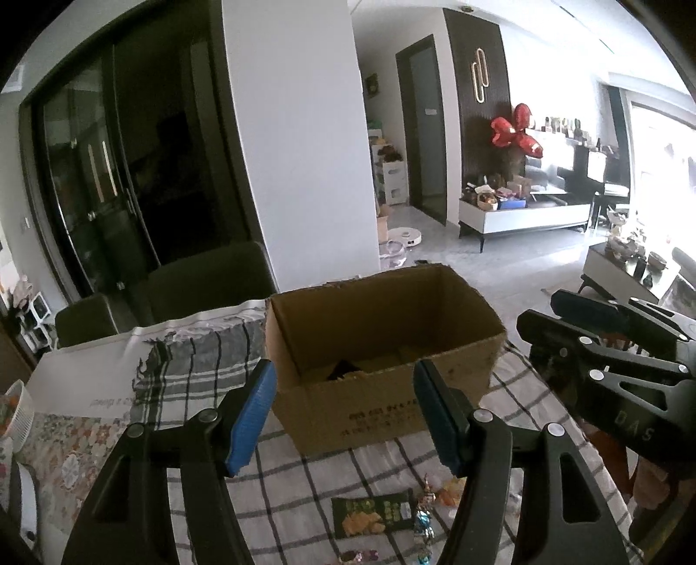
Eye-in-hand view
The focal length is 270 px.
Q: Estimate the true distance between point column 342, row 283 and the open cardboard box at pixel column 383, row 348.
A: about 13.2cm
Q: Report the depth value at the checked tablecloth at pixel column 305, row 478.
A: about 26.2cm
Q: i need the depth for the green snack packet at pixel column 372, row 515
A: about 20.8cm
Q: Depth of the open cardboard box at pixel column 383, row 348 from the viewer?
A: about 39.3cm
